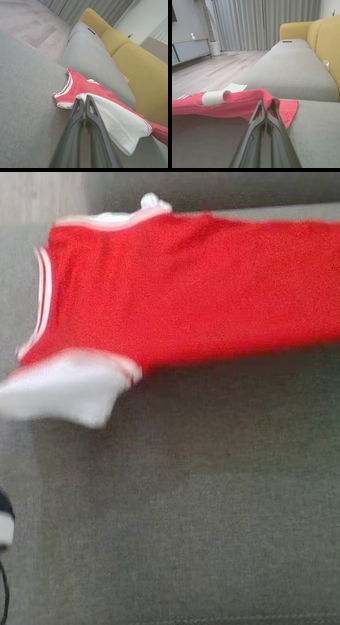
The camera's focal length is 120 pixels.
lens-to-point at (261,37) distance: 3.72 m
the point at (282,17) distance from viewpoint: 3.33 m
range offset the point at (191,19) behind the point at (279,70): 2.30 m
